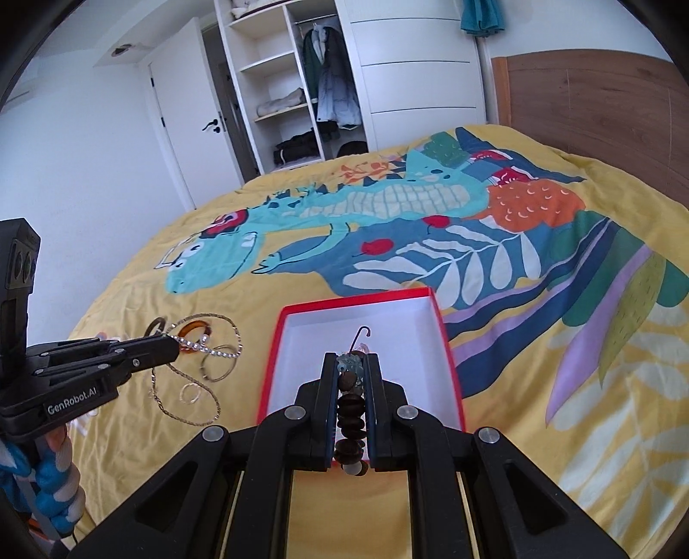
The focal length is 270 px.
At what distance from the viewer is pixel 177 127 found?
155.9cm

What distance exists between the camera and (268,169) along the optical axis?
4.915ft

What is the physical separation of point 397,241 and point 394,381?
28.8 centimetres

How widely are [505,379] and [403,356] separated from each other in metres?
0.124

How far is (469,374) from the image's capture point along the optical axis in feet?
0.873

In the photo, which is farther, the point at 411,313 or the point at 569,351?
the point at 411,313

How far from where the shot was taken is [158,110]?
1471mm

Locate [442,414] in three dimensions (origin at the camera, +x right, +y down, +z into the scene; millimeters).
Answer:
(94, 123, 239)

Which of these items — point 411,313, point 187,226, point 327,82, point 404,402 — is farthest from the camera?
point 327,82

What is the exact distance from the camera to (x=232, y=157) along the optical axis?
1617mm

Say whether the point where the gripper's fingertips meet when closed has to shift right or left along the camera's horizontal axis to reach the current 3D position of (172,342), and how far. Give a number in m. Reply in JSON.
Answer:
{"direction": "left", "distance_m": 0.123}

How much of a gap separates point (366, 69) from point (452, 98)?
0.507 m

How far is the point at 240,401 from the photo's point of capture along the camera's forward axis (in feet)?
0.990

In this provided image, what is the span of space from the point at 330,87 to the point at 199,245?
3.837 feet

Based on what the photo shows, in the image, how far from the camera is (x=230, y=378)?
1.105 ft

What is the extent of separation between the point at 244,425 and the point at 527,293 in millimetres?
411

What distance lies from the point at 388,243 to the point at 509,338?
292mm

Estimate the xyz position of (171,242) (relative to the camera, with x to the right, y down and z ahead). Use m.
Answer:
(-0.706, -0.201, 0.864)

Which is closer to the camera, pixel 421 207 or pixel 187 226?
pixel 421 207

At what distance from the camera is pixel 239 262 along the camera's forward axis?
0.581 meters

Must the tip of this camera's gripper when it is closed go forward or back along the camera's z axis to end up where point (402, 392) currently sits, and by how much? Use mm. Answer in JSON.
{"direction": "back", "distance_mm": 36}

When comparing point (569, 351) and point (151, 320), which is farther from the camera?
point (151, 320)

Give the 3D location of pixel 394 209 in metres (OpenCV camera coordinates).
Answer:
(0.102, -0.196, 0.591)

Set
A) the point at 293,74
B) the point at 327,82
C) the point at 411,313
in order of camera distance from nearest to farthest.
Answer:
the point at 411,313
the point at 327,82
the point at 293,74

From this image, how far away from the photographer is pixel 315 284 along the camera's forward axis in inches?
17.33

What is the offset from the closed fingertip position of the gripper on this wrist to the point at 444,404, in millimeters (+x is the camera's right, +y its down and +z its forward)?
(96, 78, 116)

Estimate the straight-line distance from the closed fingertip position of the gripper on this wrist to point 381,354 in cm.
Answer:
19.5
